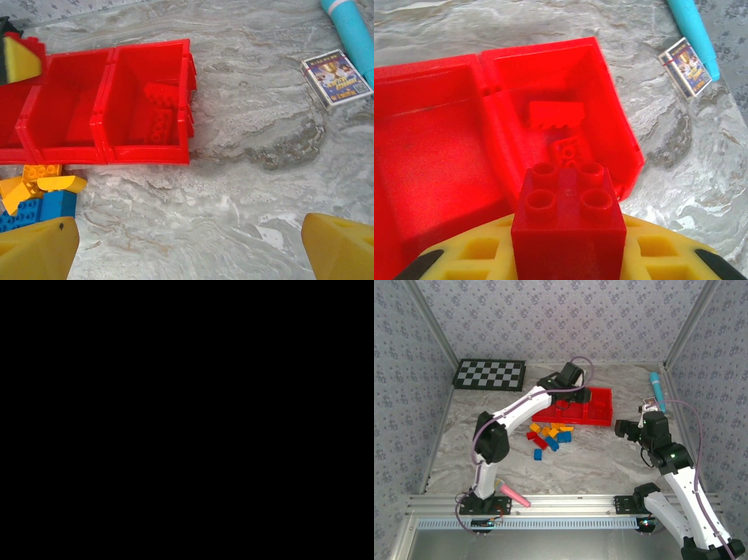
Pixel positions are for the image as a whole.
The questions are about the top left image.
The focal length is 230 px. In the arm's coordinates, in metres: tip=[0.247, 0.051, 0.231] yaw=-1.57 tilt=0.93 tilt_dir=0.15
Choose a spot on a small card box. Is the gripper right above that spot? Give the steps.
Small card box: pixel (336, 79)
Spot straight below the gripper: (225, 246)
Gap right in the picture ≈ 0.182 m
Gap up in the picture ≈ 0.215 m
Picture right, in the arm's axes = (cos(yaw), sin(yaw)) = (cos(-1.57), sin(-1.57)) = (0.001, -1.000)
Picture up, in the arm's axes = (-sin(yaw), cos(yaw)) = (1.000, 0.001)
Move = gap right × picture right + gap up × picture up = 0.182 × (0.001, -1.000) + 0.215 × (1.000, 0.001) = (0.215, -0.182) m
New position = tip + move = (0.247, 0.051) + (0.215, -0.182) = (0.462, -0.131) m
Length of the move = √(0.215² + (-0.182)²) = 0.282 m
Lined up (within 0.02 m)? 0.282 ≥ 0.02, so no
